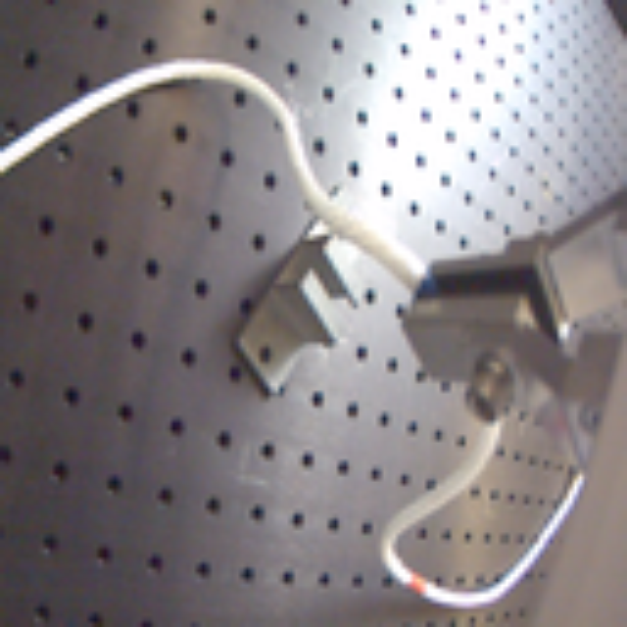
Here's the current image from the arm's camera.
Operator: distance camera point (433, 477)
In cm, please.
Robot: 31.3
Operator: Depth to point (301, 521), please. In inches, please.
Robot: 10.2
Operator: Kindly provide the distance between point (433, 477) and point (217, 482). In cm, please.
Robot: 14.6
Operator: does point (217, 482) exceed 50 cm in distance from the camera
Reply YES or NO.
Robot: NO.
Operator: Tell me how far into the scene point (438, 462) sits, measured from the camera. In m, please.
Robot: 0.316
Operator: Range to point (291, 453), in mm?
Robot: 253
